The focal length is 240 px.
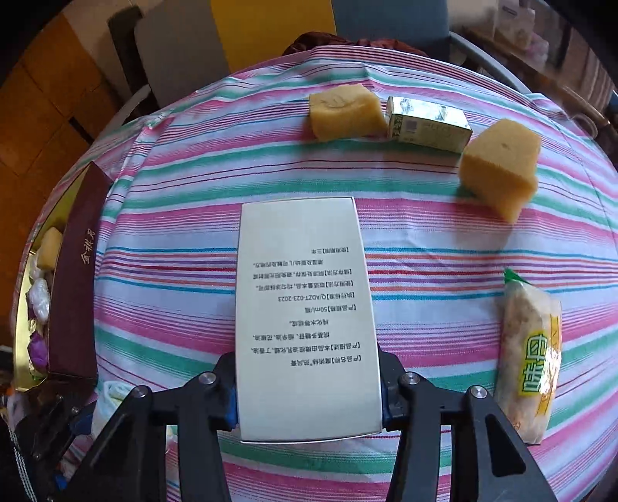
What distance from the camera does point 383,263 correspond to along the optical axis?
0.137 m

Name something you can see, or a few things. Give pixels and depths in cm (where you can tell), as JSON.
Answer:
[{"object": "small green-and-silver box", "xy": [428, 123], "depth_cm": 14.3}, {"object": "yellow sponge block", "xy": [498, 169], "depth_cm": 10.2}, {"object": "yellow-green label", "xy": [531, 358]}]

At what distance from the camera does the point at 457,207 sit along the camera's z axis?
142mm

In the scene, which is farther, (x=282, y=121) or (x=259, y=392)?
(x=282, y=121)

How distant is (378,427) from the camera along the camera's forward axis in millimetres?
64

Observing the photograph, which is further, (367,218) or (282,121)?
(282,121)

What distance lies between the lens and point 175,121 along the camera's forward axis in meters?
0.237

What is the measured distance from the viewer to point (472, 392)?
62mm

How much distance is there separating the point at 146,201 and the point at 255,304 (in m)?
0.201

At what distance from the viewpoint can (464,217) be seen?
0.138m

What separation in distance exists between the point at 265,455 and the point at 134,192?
0.270 meters

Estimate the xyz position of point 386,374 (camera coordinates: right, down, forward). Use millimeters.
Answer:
(31, 41, 83)

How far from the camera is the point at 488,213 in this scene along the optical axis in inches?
5.34

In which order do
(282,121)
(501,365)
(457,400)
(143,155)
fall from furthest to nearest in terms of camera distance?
(143,155)
(282,121)
(501,365)
(457,400)

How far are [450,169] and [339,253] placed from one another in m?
0.145

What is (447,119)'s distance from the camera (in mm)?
138

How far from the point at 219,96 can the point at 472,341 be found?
14.63 inches

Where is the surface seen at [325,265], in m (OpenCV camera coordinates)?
(0.006, -0.002, 0.086)
